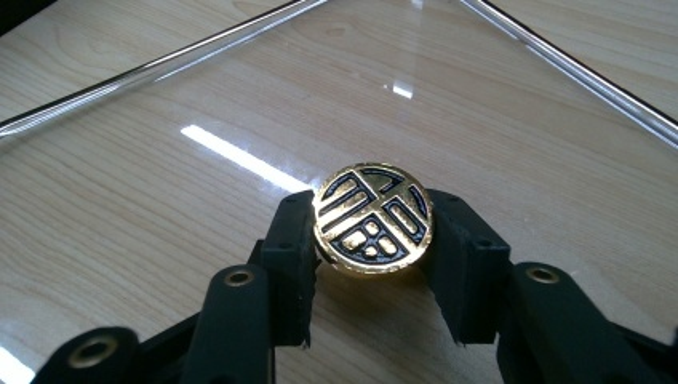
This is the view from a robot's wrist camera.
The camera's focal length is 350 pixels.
camera range to the spot at pixel (611, 79) ... 15.3 cm
camera range to the spot at pixel (403, 141) ... 13.9 cm
the spot at pixel (98, 37) ↔ the spot at pixel (371, 93) distance ... 14.4 cm
closer one (the spot at pixel (98, 37), the spot at pixel (622, 100)) ... the spot at pixel (622, 100)
depth of the spot at pixel (365, 327) ... 10.5 cm
the spot at pixel (371, 93) vs the spot at pixel (159, 200) nearer camera ... the spot at pixel (159, 200)
